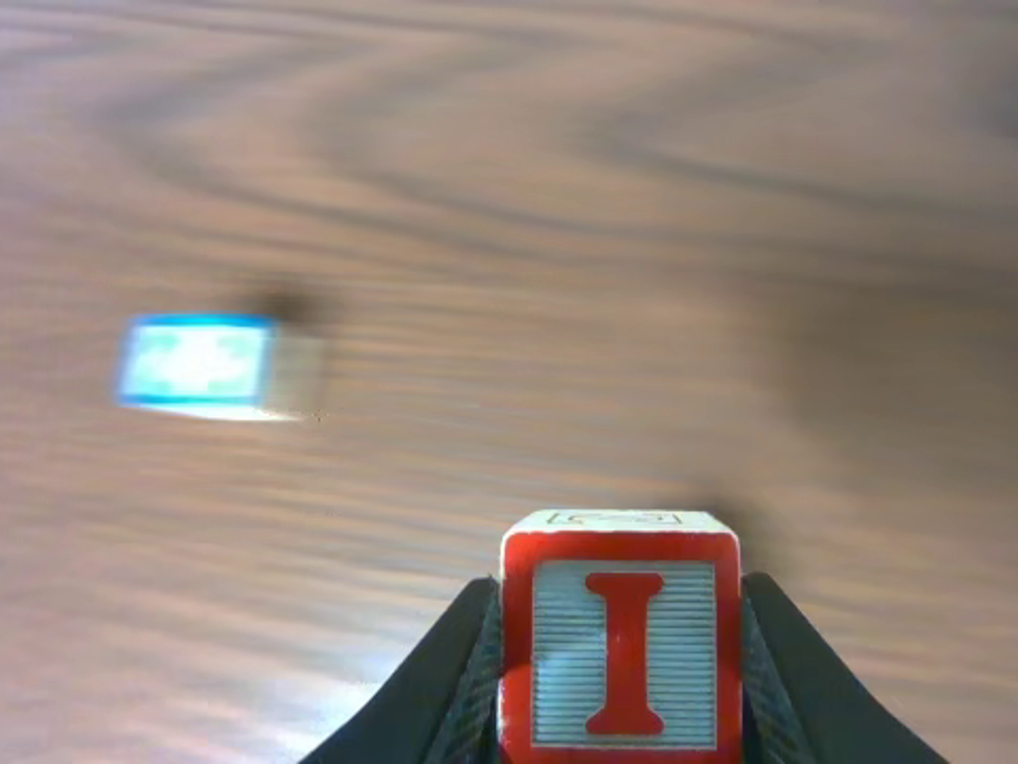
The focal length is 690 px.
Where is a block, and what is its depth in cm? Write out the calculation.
Location: (622, 576)
Edge pixels: (503, 636), (739, 636)
Size in pixels = 739 - 503 = 236 px
True size ≈ 2.7 cm
Depth = focal length × true size / size in pixels = 690 × 2.7 / 236 = 7.9 cm
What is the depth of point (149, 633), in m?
0.232
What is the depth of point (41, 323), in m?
0.263
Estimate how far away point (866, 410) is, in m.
0.215
